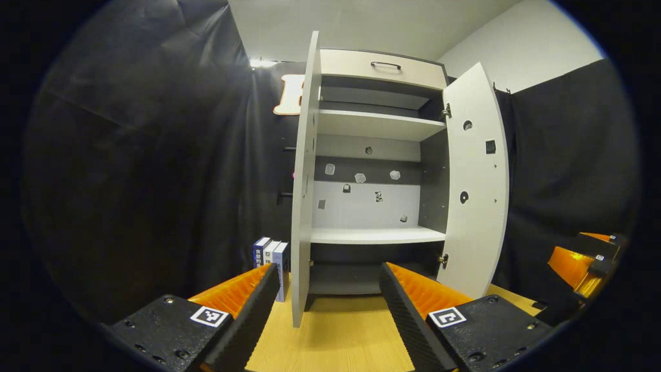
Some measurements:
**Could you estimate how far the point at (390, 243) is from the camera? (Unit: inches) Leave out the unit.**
24.4

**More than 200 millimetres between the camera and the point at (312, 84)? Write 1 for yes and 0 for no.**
1

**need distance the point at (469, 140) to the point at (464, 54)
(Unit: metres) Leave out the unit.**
2.121

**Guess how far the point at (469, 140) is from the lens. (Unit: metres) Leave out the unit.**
0.491

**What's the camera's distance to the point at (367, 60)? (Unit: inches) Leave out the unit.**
24.2

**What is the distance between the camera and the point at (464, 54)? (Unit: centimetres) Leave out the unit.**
150.1

